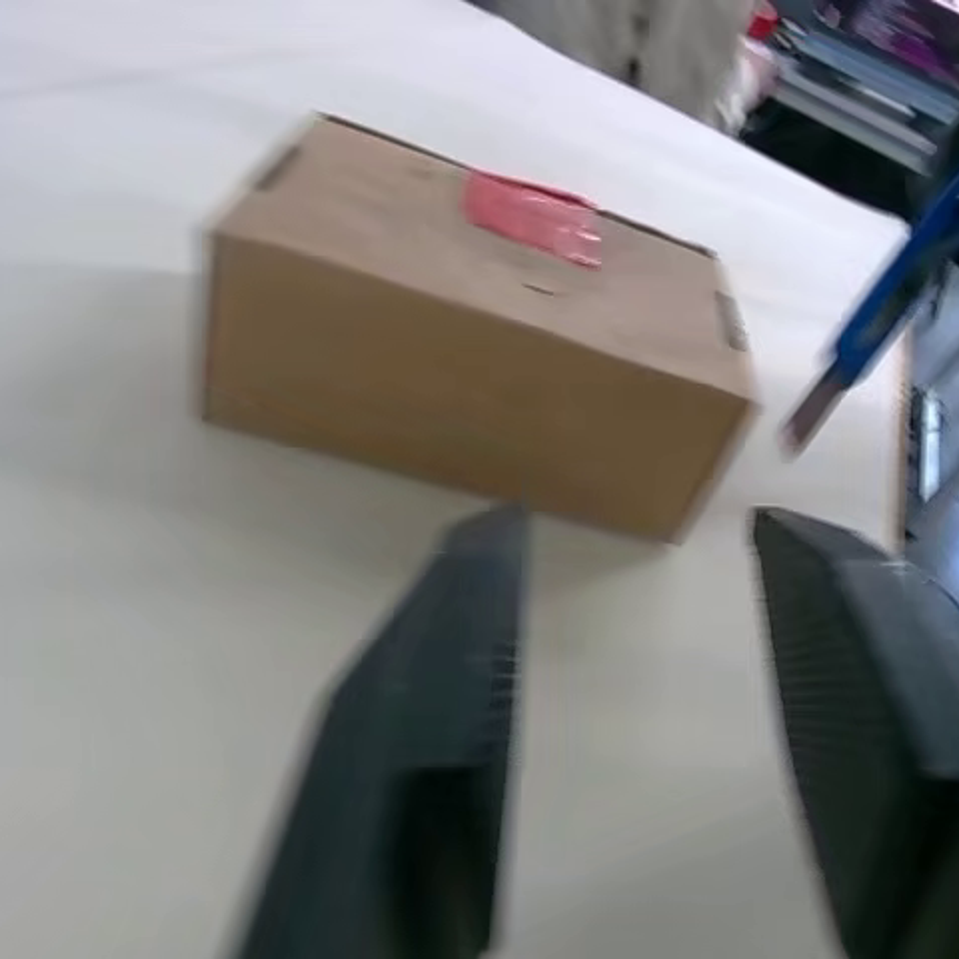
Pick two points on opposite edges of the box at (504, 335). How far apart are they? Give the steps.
Actual size ≈ 13.6 cm
Edge pixels: (213, 252), (753, 407)
Size in pixels = sqrt((753 - 213)^2 + (407 - 252)^2) = 562 px
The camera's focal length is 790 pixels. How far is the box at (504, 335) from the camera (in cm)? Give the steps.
Depth = focal length * actual size / size in pixels = 790 * 13.6 / 562 = 19.1 cm
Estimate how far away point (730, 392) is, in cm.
20.4
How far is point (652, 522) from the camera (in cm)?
22.9
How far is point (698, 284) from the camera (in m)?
0.249
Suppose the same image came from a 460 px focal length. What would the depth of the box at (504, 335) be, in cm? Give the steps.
Depth = focal length * actual size / size in pixels = 460 * 13.6 / 562 = 11.1 cm
